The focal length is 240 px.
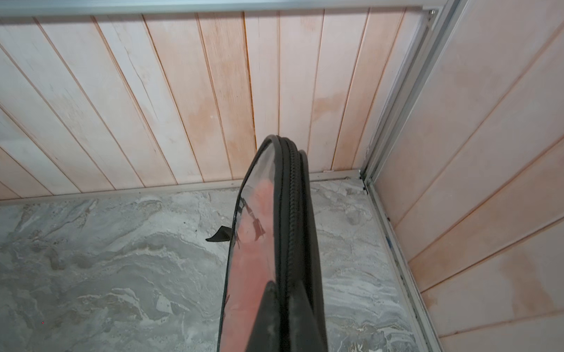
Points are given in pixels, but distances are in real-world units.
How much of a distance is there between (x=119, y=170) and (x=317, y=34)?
50.0 cm

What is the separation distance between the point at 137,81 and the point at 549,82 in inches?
20.70

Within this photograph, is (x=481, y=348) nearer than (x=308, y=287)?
No

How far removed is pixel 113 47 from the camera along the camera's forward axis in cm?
34.7

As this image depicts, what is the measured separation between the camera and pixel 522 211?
25.2 centimetres

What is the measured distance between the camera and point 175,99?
414 mm

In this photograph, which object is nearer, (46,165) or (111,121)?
(111,121)

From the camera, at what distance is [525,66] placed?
22.5 cm

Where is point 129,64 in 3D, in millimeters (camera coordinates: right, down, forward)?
(-241, -165, 366)

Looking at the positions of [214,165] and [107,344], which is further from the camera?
[214,165]

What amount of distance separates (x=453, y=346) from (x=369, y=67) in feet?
1.43

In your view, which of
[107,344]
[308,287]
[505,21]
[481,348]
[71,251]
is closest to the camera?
[308,287]

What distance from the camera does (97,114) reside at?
43.4 centimetres

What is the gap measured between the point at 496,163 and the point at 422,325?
0.967 feet

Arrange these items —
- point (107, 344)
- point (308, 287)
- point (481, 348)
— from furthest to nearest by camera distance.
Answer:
point (107, 344) → point (481, 348) → point (308, 287)

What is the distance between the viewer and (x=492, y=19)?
0.25 meters

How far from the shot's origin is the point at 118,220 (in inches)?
20.35

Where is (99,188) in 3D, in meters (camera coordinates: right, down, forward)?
(-0.440, 0.026, 0.580)

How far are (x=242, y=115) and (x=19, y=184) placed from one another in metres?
0.56

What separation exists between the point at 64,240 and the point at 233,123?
41.4cm

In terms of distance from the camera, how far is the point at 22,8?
0.941ft

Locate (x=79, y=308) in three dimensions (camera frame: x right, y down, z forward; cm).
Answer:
(-34.8, 21.1, 42.6)

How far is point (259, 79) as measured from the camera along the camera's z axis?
0.39m
